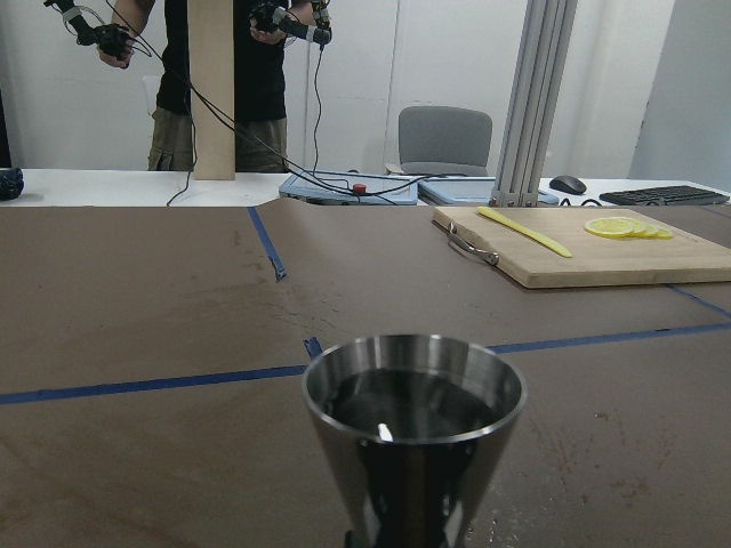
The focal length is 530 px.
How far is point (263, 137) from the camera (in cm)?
160.3
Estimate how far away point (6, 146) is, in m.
2.09
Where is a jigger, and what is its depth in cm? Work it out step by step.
Pixel: (427, 462)
Edge pixels: (320, 441), (506, 441)
Apparent span = 506 − 320 = 186 px
True span ≈ 6.2 cm
Distance = focal length × true span / apparent span = 530 × 6.2 / 186 = 17.7 cm
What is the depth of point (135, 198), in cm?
106.9
